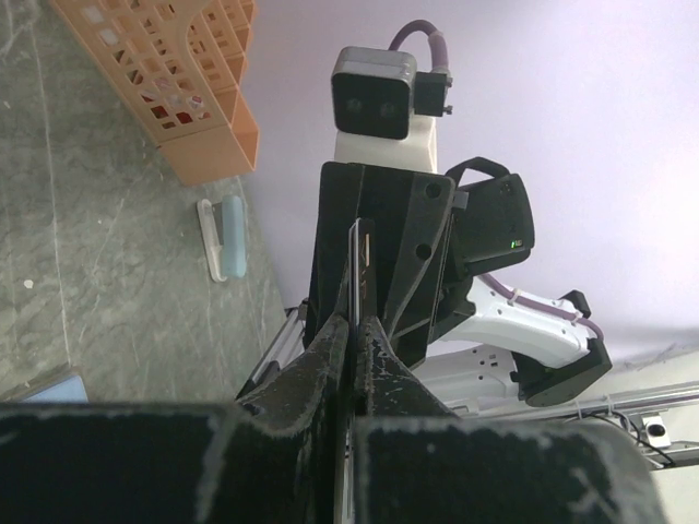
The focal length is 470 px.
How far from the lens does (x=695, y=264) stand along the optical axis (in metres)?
0.798

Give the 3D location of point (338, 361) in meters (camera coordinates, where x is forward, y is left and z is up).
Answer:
(0.102, 0.002, -0.022)

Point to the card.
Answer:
(360, 263)

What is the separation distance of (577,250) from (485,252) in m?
0.576

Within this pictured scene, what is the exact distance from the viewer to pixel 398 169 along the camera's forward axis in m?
0.249

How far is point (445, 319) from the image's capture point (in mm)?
377

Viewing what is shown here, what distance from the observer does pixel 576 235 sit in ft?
2.642

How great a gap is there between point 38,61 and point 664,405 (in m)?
1.075

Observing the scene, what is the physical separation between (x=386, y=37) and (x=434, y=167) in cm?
56.9

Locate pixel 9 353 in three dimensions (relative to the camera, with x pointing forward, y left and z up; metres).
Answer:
(0.312, 0.217, -0.058)

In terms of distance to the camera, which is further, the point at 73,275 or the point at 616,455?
the point at 73,275

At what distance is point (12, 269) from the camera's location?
327 millimetres

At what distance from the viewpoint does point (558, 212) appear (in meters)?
0.797

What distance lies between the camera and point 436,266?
0.249m

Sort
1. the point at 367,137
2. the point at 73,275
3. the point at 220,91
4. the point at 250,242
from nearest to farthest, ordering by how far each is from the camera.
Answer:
1. the point at 367,137
2. the point at 73,275
3. the point at 220,91
4. the point at 250,242

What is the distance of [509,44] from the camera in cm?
72.6

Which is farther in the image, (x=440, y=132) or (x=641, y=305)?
(x=641, y=305)

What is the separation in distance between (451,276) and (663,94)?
631 millimetres
